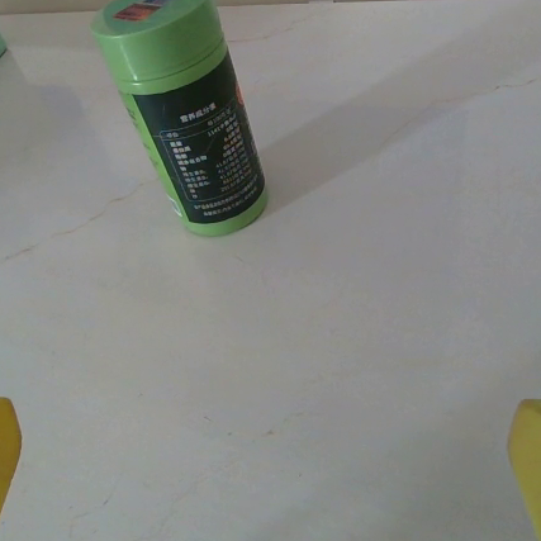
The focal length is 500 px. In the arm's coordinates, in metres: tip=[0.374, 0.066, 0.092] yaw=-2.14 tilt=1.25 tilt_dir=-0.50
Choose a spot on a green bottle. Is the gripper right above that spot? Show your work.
Green bottle: at (186, 108)
Spot straight below the gripper: (317, 539)
Offset right in the image ≈ -0.034 m
Offset up in the image ≈ 0.137 m
Image right, in the arm's axes = (cos(yaw), sin(yaw)) = (cos(-2.14), sin(-2.14)) = (-0.539, -0.842)
Image up, in the arm's axes = (-sin(yaw), cos(yaw)) = (0.842, -0.539)
Move = offset right · image right + offset up · image up = -0.034 · (-0.539, -0.842) + 0.137 · (0.842, -0.539) = (0.134, -0.045) m
Goal = tip + move = (0.374, 0.066) + (0.134, -0.045) = (0.508, 0.021) m
Length of the move = √(0.134² + (-0.045)²) = 0.141 m
Lined up (within 0.02 m)? 0.141 ≥ 0.02, so no
